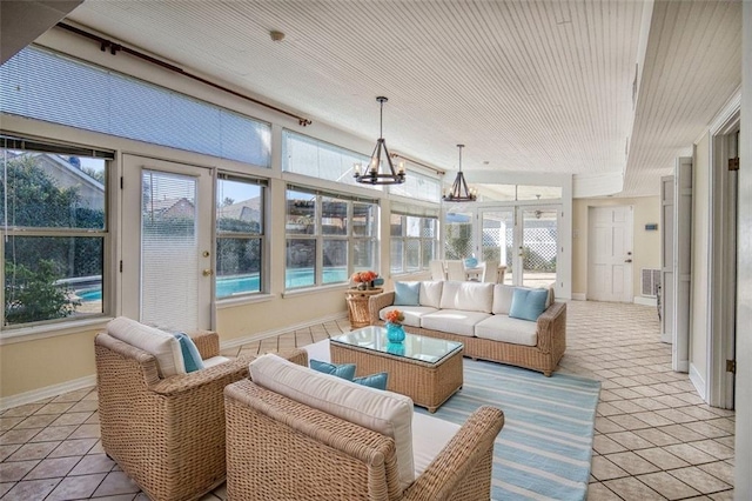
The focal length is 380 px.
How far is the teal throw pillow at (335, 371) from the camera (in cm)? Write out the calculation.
Opposite edges: (309, 361), (355, 373)
True size ≈ 21.5 cm
Size in pixels = √((355 - 309)² + (373 - 361)²) = 48 px
Depth = focal length · true size / size in pixels = 380 · 21.5 / 48 = 170.2 cm
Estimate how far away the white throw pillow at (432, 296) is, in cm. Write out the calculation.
Opposite edges: (431, 280), (431, 307)
True size ≈ 32.5 cm
Size in pixels = 307 - 280 = 27 px
Depth = focal length · true size / size in pixels = 380 · 32.5 / 27 = 457.4 cm
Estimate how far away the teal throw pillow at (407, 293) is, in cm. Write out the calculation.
Opposite edges: (394, 293), (420, 293)
True size ≈ 31.1 cm
Size in pixels = 420 - 394 = 26 px
Depth = focal length · true size / size in pixels = 380 · 31.1 / 26 = 454.5 cm
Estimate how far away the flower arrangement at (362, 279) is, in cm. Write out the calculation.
Opposite edges: (350, 278), (378, 278)
True size ≈ 39.1 cm
Size in pixels = 378 - 350 = 28 px
Depth = focal length · true size / size in pixels = 380 · 39.1 / 28 = 530.6 cm
